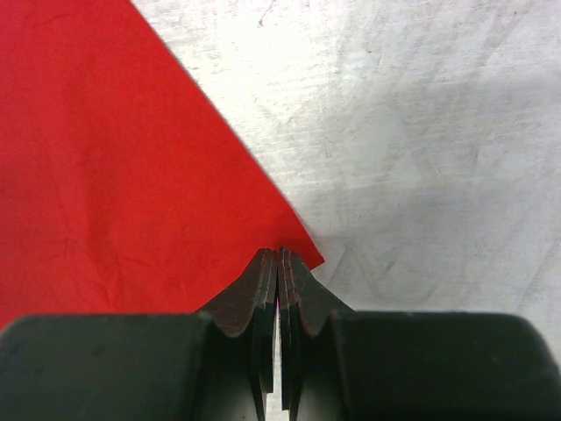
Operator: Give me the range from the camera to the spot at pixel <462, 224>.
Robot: Approximately 14.6cm.
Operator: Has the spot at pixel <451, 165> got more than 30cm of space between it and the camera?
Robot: No.
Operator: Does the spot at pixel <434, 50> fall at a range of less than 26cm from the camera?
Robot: Yes.
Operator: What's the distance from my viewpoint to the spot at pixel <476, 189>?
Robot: Approximately 14.1cm.
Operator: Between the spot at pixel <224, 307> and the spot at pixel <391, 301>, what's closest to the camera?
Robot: The spot at pixel <224, 307>.
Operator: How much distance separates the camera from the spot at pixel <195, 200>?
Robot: Approximately 16.3cm.
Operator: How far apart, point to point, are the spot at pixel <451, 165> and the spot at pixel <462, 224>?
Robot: Approximately 2.6cm.
